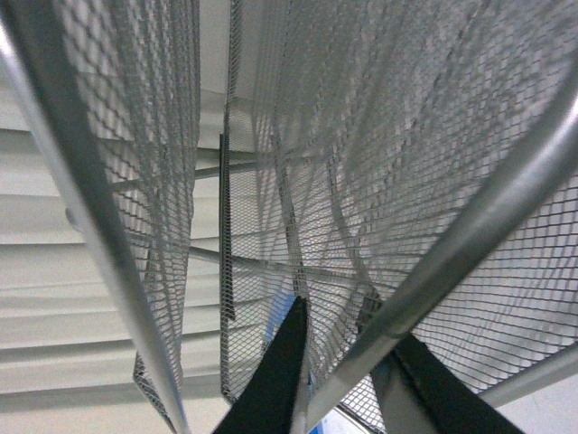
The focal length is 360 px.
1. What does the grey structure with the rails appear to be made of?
Metal, possibly coated or painted
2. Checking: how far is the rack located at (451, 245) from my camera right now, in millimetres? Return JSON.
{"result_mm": 75}
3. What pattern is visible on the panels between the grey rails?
The panels have a fine, repeating mesh pattern with many small openings.
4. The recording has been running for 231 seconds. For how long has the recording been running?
The recording has been running for 231 seconds.
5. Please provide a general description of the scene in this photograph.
The photograph shows a close, tilted view of a grey mesh structure with thick rounded rails and thinner bars. Pale surfaces with dark horizontal lines appear on the left, and dark gripper fingers are visible at the bottom. A small patch of blue can be seen behind the mesh.
